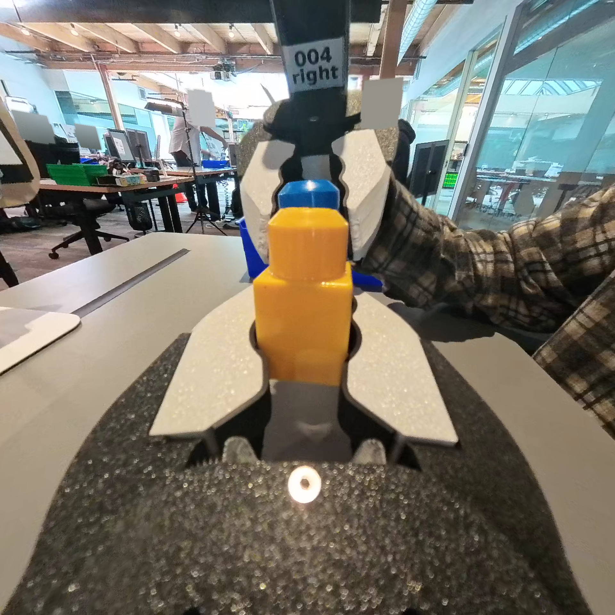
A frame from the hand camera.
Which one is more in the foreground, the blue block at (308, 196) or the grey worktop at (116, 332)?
blue block
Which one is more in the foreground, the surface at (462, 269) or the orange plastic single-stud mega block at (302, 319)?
orange plastic single-stud mega block at (302, 319)
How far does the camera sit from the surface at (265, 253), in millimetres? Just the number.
121
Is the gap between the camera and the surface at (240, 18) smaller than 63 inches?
No.
